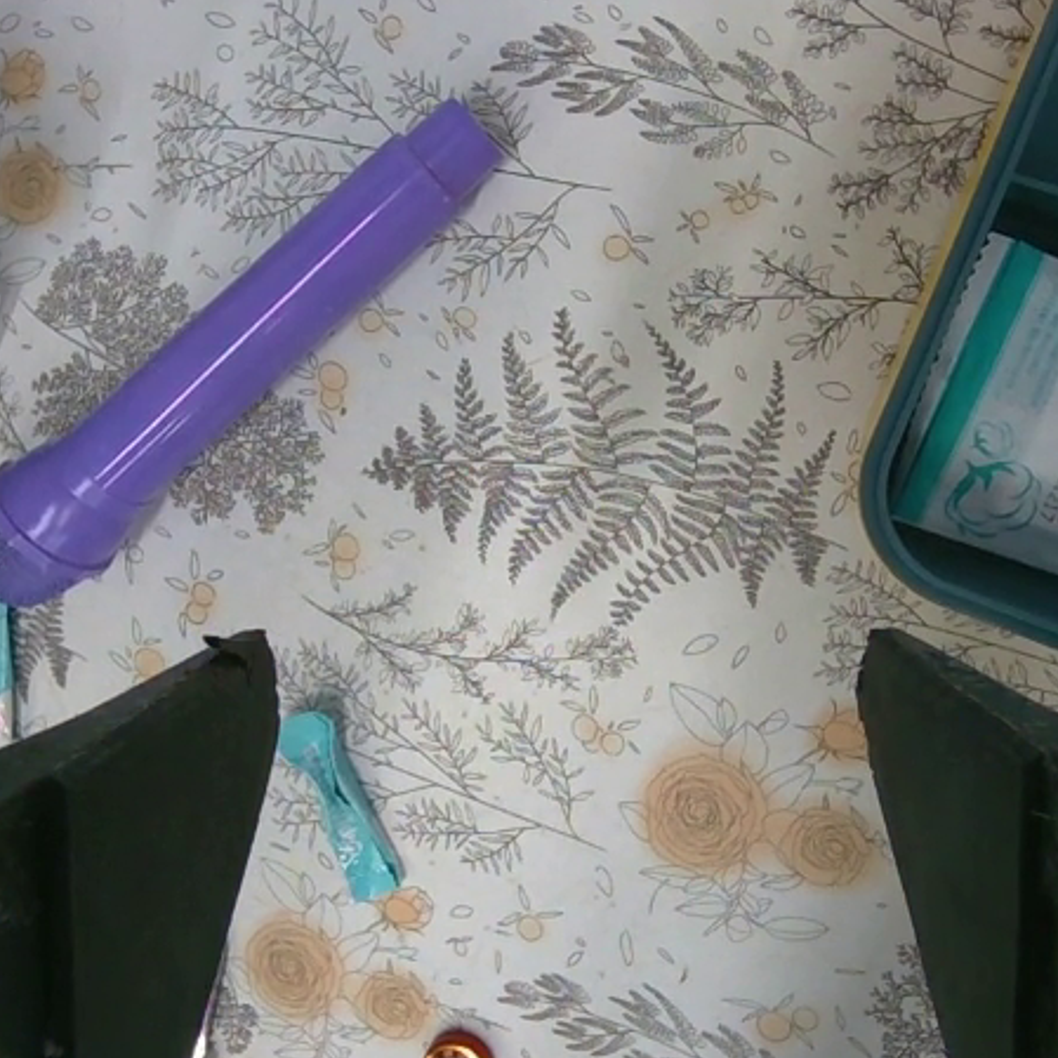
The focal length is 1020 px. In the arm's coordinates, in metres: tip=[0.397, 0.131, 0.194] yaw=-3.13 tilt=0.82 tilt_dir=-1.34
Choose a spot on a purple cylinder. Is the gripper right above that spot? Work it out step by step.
Purple cylinder: at (60, 507)
Spot straight below the gripper: (708, 535)
Gap right in the image ~ -0.211 m
Gap up in the image ~ 0.010 m
Image right, in the arm's axes = (cos(yaw), sin(yaw)) = (cos(-3.13), sin(-3.13)) = (-1.000, -0.012)
Image up, in the arm's axes = (-sin(yaw), cos(yaw)) = (0.012, -1.000)
Move = gap right * image right + gap up * image up = -0.211 * (-1.000, -0.012) + 0.010 * (0.012, -1.000) = (0.211, -0.007) m
Goal = tip + move = (0.397, 0.131) + (0.211, -0.007) = (0.608, 0.124) m
Distance to move = sqrt(0.211**2 + (-0.007)**2) = 0.211 m
Lined up (within 0.02 m)? 0.211 >= 0.02, so no
